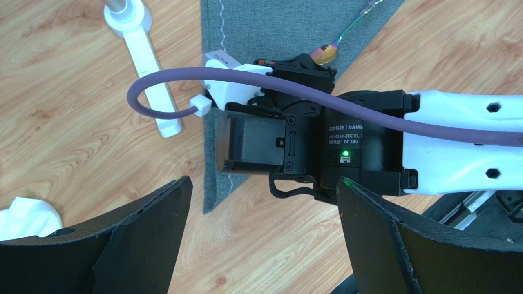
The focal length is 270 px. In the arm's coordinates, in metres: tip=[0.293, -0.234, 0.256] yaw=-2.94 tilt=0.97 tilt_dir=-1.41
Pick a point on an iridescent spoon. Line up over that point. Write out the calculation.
Iridescent spoon: at (324, 54)
Spot straight below the gripper: (256, 178)
Offset right in the image ≈ 0.097 m
Offset up in the image ≈ 0.181 m
Image right, in the arm's axes = (cos(yaw), sin(yaw)) = (cos(-2.94), sin(-2.94)) = (-0.980, -0.200)
Image up, in the arm's axes = (-sin(yaw), cos(yaw)) = (0.200, -0.980)
Move = offset right · image right + offset up · image up = 0.097 · (-0.980, -0.200) + 0.181 · (0.200, -0.980) = (-0.059, -0.197) m
New position = tip + move = (0.293, -0.234) + (-0.059, -0.197) = (0.234, -0.431) m
Length of the move = √((-0.059)² + (-0.197)²) = 0.206 m
Lined up before the move (within 0.02 m)? 0.206 ≥ 0.02, so no
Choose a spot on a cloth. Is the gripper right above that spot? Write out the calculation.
Cloth: at (275, 30)
Spot straight below the gripper: (256, 178)
Offset right in the image ≈ 0.027 m
Offset up in the image ≈ 0.227 m
Image right, in the arm's axes = (cos(yaw), sin(yaw)) = (cos(-2.94), sin(-2.94)) = (-0.980, -0.200)
Image up, in the arm's axes = (-sin(yaw), cos(yaw)) = (0.200, -0.980)
Move = offset right · image right + offset up · image up = 0.027 · (-0.980, -0.200) + 0.227 · (0.200, -0.980) = (0.019, -0.228) m
New position = tip + move = (0.293, -0.234) + (0.019, -0.228) = (0.312, -0.462) m
Length of the move = √(0.019² + (-0.228)²) = 0.229 m
Lined up (within 0.02 m)? 0.229 ≥ 0.02, so no
